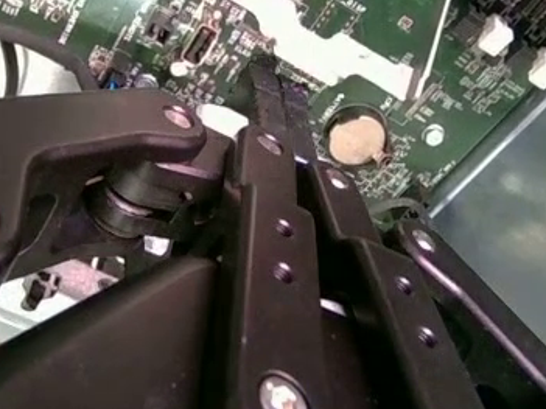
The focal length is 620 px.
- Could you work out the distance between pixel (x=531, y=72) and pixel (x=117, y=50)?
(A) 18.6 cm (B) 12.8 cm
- (B)
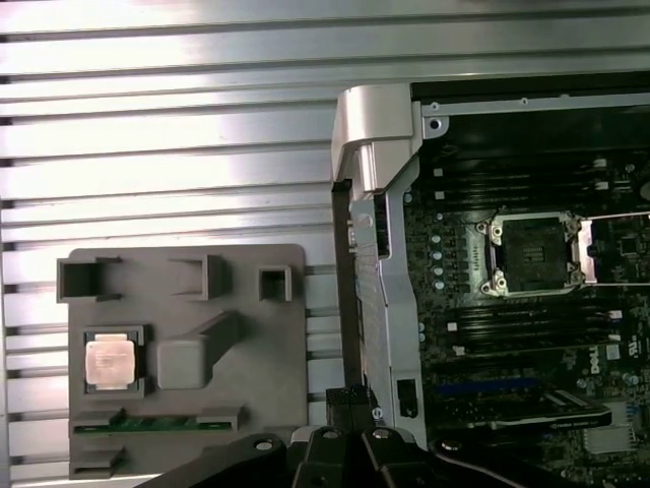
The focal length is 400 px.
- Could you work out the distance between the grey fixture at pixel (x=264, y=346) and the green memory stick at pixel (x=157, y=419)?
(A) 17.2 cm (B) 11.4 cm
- (B)
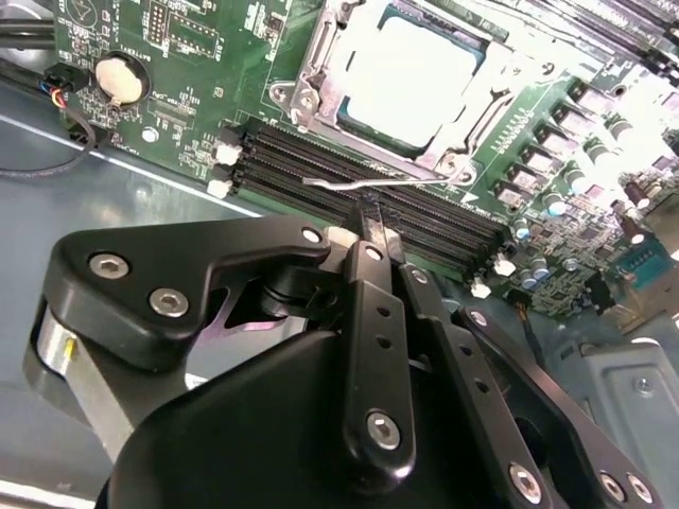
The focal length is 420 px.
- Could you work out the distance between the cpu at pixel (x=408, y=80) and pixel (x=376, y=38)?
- 2.0 cm.
